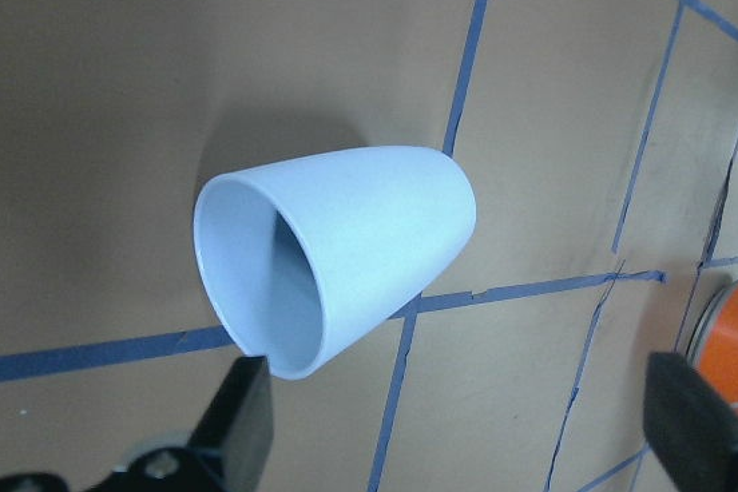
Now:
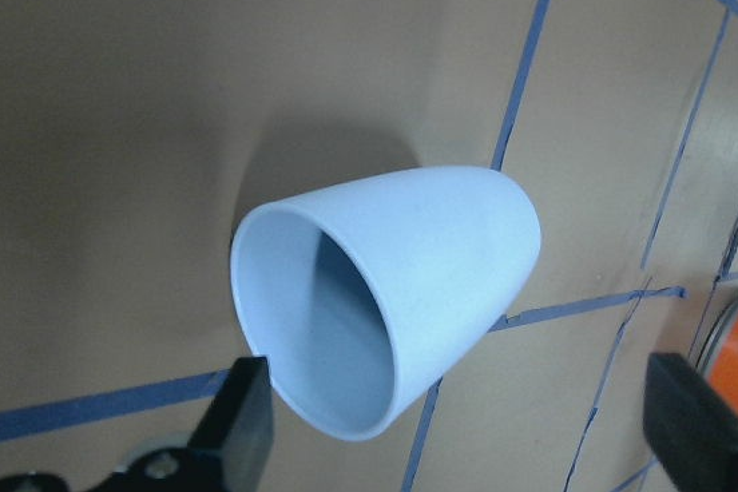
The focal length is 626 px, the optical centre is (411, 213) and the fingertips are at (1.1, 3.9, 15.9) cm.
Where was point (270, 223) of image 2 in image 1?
[224, 193]
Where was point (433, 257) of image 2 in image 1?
[368, 222]
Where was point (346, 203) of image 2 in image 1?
[291, 176]
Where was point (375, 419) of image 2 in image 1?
[309, 360]
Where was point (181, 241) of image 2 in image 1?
[147, 210]
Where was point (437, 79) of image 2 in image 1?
[383, 68]
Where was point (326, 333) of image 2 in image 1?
[284, 296]
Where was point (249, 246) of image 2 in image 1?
[207, 214]
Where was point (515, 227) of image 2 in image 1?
[449, 202]
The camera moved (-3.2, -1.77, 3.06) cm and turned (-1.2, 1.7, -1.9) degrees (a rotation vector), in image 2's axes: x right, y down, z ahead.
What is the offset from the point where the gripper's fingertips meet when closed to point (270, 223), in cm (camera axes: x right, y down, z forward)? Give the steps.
In image 1: (224, 193)
Lens distortion: small
Without the rotation = (224, 193) rotated by (1.2, -1.7, 1.9) degrees = (204, 173)
Parallax in x = 204 − 270 = -66 px
Pixels from centre = 204 − 411 = -207 px
Depth = (focal length × move right − pixels from centre × move ahead) / parallax = (626 × (-3.2) − (-207) × 3.06) / (-66) = (-2003.2 − (-633.42)) / (-66) = -1369.78 / (-66) = 20.8 cm
Right of the camera = (x − centre x) × depth / focal length = (270 − 411) × 20.8 / 626 = -4.7 cm
Down from the camera = (y − centre y) × depth / focal length = (223 − 213) × 20.8 / 626 = 0.3 cm
Offset = (right, down, depth) − fingertips = (-4.7, 0.3, 20.8) − (1.1, 3.9, 15.9) = (-5.8, -3.6, 4.9) cm
Between the fingers? no
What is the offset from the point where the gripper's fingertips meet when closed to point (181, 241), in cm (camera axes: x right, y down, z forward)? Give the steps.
In image 1: (147, 210)
Lens distortion: small
Without the rotation = (147, 210) rotated by (1.2, -1.7, 1.9) degrees = (125, 188)
Parallax in x = 125 − 181 = -56 px
Pixels from centre = 125 − 411 = -286 px
Depth = (focal length × move right − pixels from centre × move ahead) / parallax = (626 × (-3.2) − (-286) × 3.06) / (-56) = (-2003.2 − (-875.16)) / (-56) = -1128.04 / (-56) = 20.1 cm
Right of the camera = (x − centre x) × depth / focal length = (181 − 411) × 20.1 / 626 = -7.4 cm
Down from the camera = (y − centre y) × depth / focal length = (241 − 213) × 20.1 / 626 = 0.9 cm
Offset = (right, down, depth) − fingertips = (-7.4, 0.9, 20.1) − (1.1, 3.9, 15.9) = (-8.5, -3.0, 4.2) cm
Between the fingers? no
